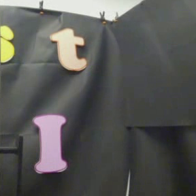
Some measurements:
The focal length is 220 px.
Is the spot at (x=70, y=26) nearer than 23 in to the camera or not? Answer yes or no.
No
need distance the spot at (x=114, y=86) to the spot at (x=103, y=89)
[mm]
~82 mm
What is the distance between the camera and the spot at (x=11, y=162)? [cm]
~90.4 cm
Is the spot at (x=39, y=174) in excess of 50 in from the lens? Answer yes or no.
No
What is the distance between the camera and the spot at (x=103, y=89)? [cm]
~123.7 cm
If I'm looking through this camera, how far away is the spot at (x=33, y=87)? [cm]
~102.9 cm
